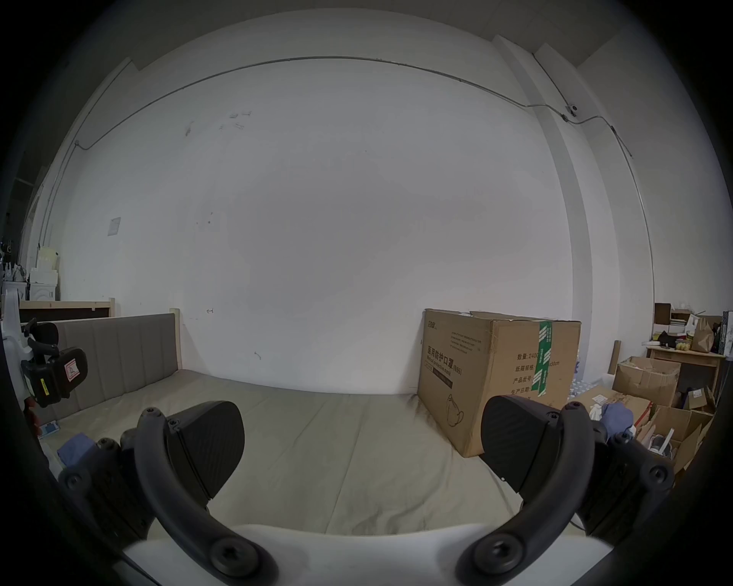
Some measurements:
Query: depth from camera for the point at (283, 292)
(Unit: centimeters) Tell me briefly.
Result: It's roughly 112.9 centimetres from the lens.
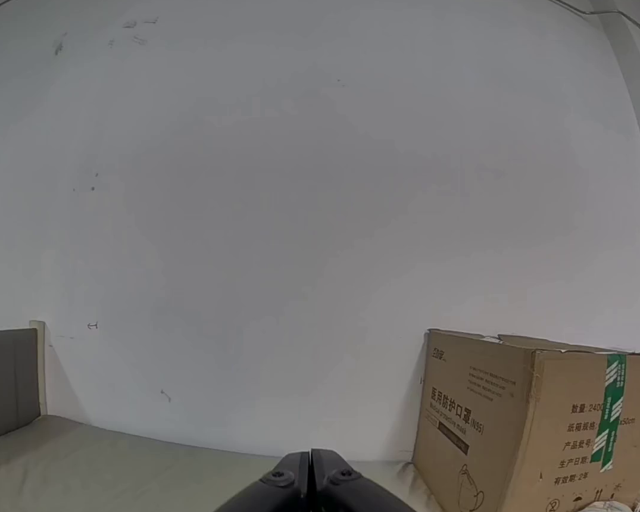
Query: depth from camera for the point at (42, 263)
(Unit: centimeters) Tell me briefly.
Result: It's roughly 112.8 centimetres from the lens.
